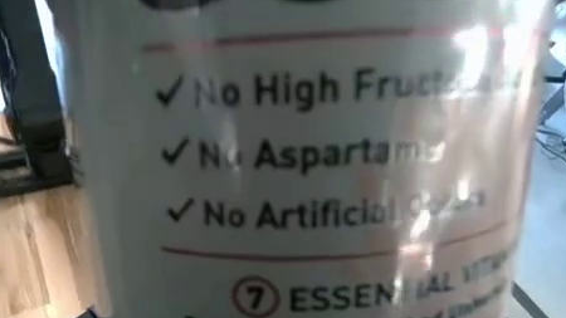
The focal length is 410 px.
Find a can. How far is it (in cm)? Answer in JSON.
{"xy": [306, 109], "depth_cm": 4.2}
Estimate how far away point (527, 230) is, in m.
2.014
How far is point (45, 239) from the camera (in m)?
0.543
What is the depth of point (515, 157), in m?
0.051
